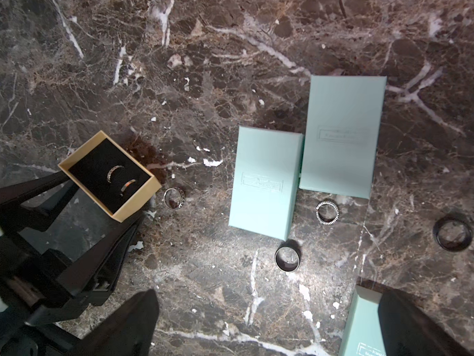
Operator: distance left right from fingers to the mint-green box at (345, 106)? (in mm) Digits only. Count right as positive.
Robot: 56
Operator: Robot, how far up or down in your own frame do you need to shift to line up with the marble at (160, 53)? (in mm) Digits only. Positive means up.
Robot: 84
Operator: Is the marble at (160, 53) to your left, gripper-wise?
Robot: Yes.
Operator: in gripper-cam coordinates, is the mint-green box at (345, 106) an up move or a down move?
Robot: up
